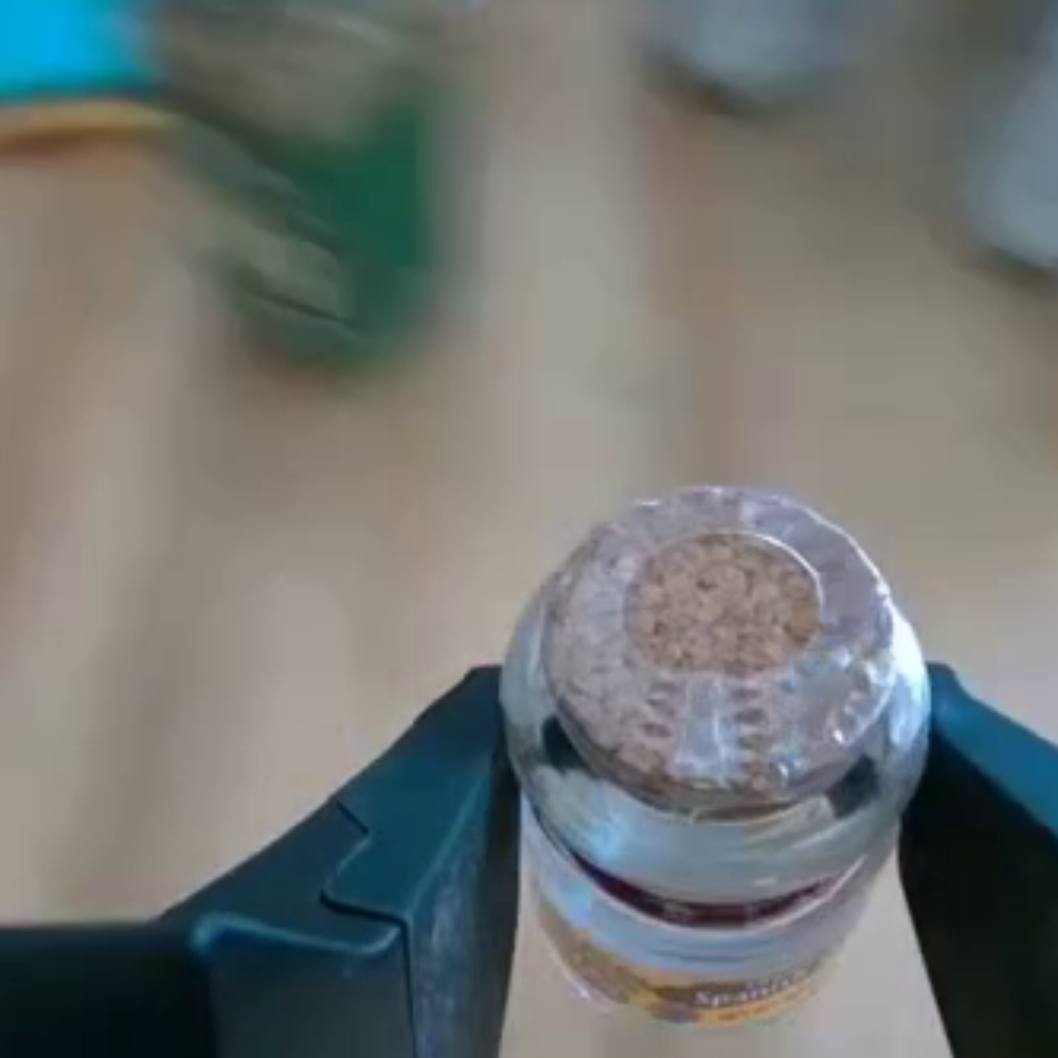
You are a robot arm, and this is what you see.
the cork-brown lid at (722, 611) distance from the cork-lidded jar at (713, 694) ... 0.3 inches
